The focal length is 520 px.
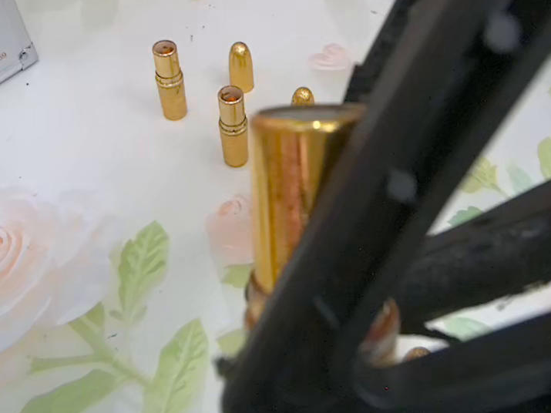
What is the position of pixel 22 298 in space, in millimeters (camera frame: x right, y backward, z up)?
(-145, -332, -47)

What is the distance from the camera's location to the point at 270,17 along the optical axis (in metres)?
0.480

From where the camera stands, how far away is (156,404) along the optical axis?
11.70 inches

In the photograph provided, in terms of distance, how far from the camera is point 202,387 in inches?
11.84

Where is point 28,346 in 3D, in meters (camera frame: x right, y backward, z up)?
(-0.134, -0.316, -0.069)

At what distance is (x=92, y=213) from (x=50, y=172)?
0.157 ft

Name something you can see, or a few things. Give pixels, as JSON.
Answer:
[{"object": "shiny gold cylindrical lipstick tube", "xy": [294, 186]}]

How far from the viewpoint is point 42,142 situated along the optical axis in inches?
15.63

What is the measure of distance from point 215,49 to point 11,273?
22.7 cm

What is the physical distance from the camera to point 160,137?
0.399 meters

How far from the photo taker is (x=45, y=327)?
1.058 feet

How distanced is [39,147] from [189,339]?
183mm

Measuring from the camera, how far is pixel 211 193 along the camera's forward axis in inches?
14.56

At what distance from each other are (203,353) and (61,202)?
14.2 cm

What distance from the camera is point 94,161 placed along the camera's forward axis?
38.7 centimetres
